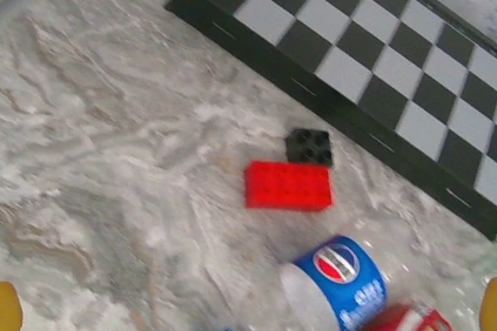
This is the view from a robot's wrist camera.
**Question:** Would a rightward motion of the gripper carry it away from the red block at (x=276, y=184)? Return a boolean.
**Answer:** False

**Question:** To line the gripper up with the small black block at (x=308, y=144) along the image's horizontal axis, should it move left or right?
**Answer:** Right.

